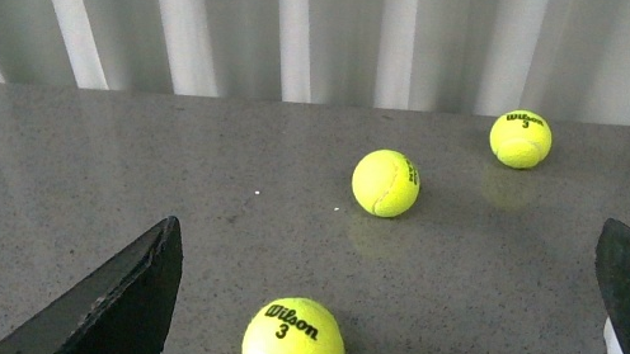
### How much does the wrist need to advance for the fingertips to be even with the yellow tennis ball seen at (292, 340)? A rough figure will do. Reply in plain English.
The remaining forward travel before the fingers are even with the yellow tennis ball seen at (292, 340) is 14 cm.

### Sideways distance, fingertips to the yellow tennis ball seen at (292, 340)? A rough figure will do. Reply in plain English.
The TCP must translate sideways to align with the yellow tennis ball seen at (292, 340), by 4 cm to the left.

